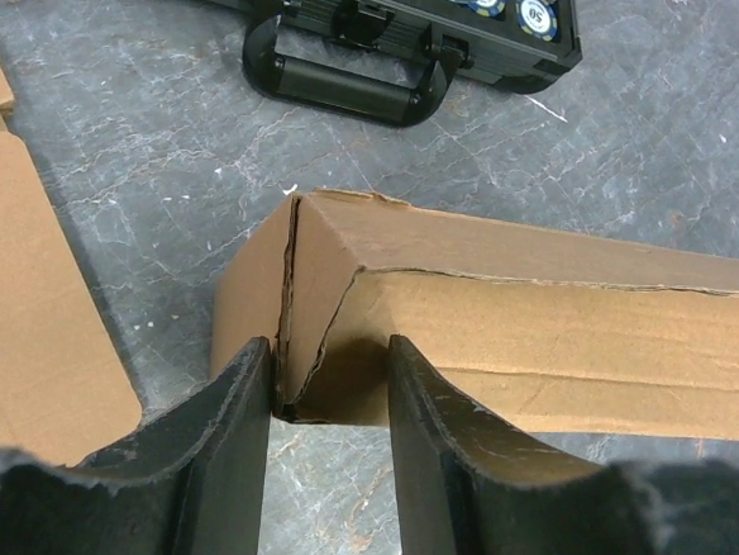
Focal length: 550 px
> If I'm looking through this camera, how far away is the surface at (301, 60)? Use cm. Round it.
34 cm
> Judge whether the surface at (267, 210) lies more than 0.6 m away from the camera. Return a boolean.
false
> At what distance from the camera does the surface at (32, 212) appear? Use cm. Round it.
25 cm
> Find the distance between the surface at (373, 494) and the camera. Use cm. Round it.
33 cm
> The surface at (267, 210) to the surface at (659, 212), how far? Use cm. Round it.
35 cm
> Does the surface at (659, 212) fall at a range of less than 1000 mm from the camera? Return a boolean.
true
